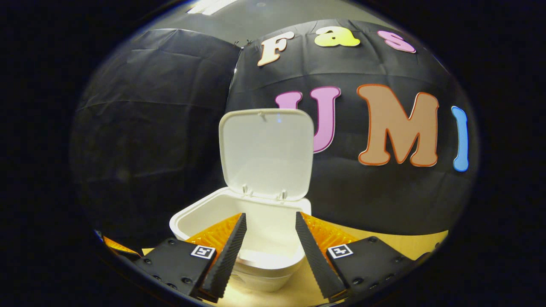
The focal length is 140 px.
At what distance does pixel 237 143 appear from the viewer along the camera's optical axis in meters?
0.252

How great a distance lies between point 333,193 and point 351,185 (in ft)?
0.264

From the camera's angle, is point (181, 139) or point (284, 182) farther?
point (181, 139)

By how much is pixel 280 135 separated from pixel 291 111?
1.92 inches

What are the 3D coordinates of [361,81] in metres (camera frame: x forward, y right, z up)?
(0.323, 0.324, 0.339)

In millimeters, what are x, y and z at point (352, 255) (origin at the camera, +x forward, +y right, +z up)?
(54, 48, -58)

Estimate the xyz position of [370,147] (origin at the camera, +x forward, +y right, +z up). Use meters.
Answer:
(0.359, 0.324, 0.071)

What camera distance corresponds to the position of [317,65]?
421 millimetres

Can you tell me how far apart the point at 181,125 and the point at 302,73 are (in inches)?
25.36

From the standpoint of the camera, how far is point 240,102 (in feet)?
2.243

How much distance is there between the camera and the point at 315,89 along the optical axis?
0.452 meters

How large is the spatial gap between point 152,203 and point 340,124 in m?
0.927

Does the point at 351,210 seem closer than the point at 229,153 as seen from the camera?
No

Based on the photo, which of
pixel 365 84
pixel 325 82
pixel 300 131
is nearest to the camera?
pixel 300 131

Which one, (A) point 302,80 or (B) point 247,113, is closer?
(B) point 247,113

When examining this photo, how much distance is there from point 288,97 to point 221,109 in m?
0.437

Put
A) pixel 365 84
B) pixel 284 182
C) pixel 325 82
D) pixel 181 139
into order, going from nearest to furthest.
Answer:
1. pixel 284 182
2. pixel 365 84
3. pixel 325 82
4. pixel 181 139

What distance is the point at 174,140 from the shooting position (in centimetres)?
58.5

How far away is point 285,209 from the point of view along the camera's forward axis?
0.245m

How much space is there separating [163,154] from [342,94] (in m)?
0.833

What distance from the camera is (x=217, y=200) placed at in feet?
0.850

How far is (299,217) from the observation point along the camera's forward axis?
0.139m

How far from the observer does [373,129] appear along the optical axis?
1.108ft
